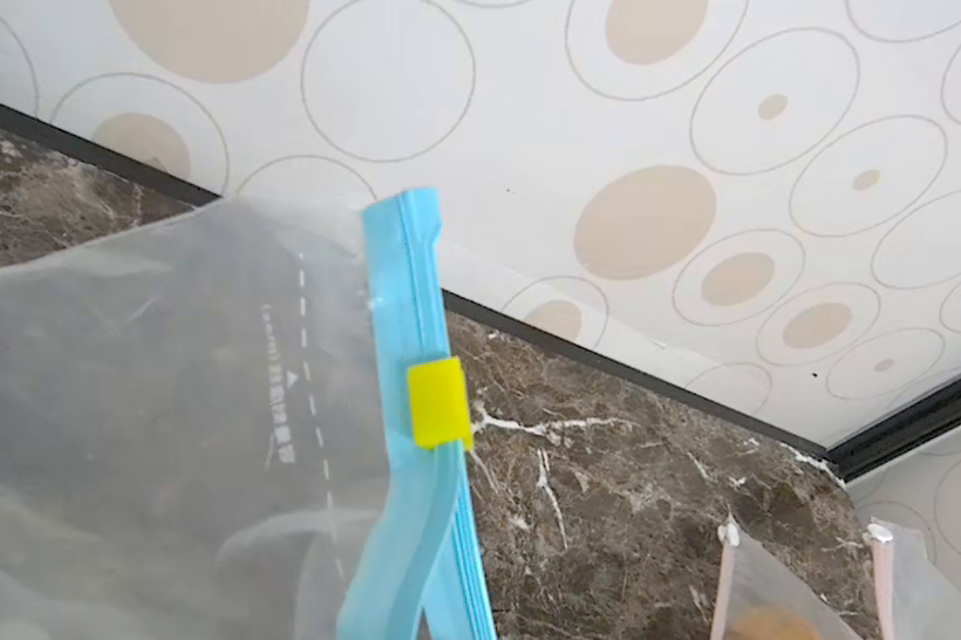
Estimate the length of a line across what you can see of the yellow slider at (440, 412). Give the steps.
Actual span: about 1.3 cm
Edges: (433, 361), (445, 445)
Span in pixels = sqrt((445 - 433)^2 + (445 - 361)^2) = 85 px
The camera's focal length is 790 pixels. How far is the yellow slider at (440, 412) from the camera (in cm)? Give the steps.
Depth = focal length * actual span / span in pixels = 790 * 1.3 / 85 = 12.1 cm
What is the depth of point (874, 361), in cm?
75.1
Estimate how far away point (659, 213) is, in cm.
57.9
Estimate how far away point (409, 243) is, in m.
0.136
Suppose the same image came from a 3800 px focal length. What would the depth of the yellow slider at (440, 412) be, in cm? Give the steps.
Depth = focal length * actual span / span in pixels = 3800 * 1.3 / 85 = 58.1 cm
